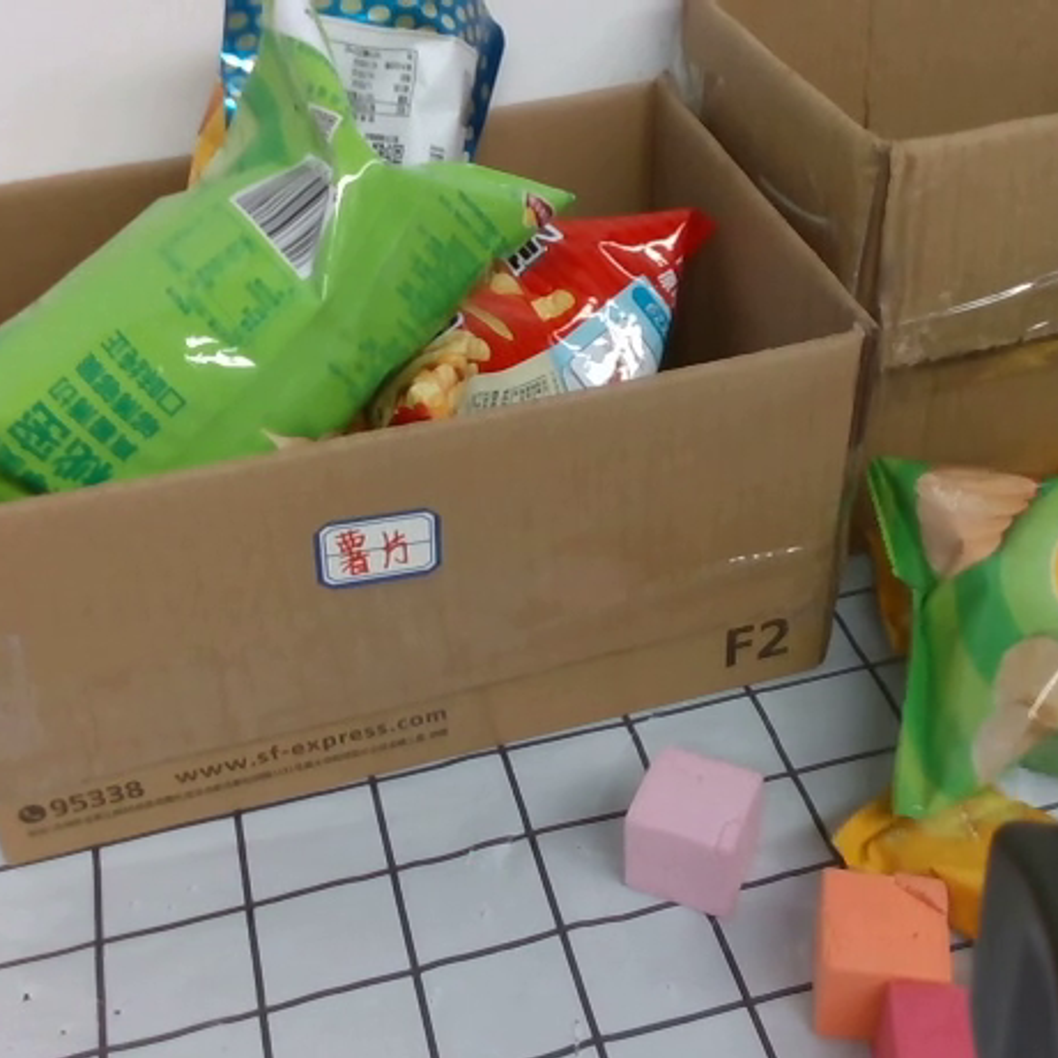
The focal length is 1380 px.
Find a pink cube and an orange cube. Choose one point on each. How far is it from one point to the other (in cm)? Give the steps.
Pink cube: pixel (695, 810), depth ≈ 43.9 cm
Orange cube: pixel (884, 925), depth ≈ 40.5 cm
Gap across the image ≈ 5.7 cm
Depth gap = 43.9 − 40.5 = 3.4 cm
Total distance = √(gap across the image² + depth gap²) = √(5.7² + 3.4²) = 6.6 cm
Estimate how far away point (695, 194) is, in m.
0.551
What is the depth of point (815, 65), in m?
0.608
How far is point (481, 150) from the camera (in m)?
0.572
